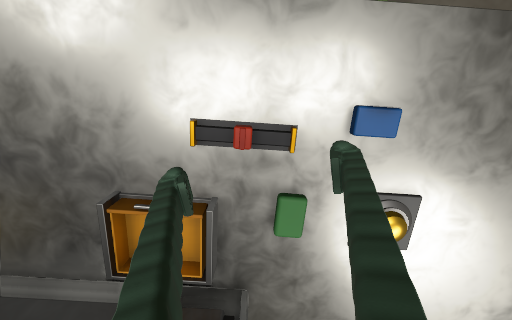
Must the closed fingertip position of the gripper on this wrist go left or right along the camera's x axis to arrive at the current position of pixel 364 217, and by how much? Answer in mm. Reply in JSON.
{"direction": "right", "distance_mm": 47}

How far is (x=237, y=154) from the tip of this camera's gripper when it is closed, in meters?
0.18

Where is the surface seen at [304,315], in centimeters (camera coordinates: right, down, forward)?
(11.0, 35.2, 51.7)

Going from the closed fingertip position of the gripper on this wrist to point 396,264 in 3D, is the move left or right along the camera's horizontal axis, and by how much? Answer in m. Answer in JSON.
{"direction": "right", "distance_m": 0.045}

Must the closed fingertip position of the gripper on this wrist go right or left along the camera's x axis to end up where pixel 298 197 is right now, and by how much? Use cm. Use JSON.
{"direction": "right", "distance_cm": 7.4}

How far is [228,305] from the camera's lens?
0.45 m

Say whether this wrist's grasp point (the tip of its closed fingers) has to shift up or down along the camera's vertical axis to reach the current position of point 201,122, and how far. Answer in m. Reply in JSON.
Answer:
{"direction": "up", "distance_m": 0.078}

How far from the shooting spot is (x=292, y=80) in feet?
1.24

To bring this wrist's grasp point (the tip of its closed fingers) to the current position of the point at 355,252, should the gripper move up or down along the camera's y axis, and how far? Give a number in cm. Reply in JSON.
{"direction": "down", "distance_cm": 2.3}

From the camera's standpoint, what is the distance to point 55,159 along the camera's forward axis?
0.42 m

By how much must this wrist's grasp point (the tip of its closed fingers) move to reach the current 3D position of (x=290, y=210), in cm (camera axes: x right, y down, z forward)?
(5.9, 7.9, 18.1)

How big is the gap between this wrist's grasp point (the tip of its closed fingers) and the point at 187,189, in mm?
73

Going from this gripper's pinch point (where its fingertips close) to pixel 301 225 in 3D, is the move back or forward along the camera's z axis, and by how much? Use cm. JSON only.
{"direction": "forward", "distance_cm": 19.0}

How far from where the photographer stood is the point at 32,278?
0.48 m

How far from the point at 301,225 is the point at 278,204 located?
0.06 m

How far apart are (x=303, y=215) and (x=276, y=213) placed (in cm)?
4.9

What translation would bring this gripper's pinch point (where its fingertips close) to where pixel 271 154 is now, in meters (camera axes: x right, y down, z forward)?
(0.025, -0.023, 0.179)

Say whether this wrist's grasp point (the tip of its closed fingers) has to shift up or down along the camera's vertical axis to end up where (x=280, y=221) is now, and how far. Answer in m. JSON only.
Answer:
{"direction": "down", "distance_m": 0.101}

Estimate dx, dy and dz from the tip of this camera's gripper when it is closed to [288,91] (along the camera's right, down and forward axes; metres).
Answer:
(0.051, -0.127, 0.148)

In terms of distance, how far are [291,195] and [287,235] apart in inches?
3.08
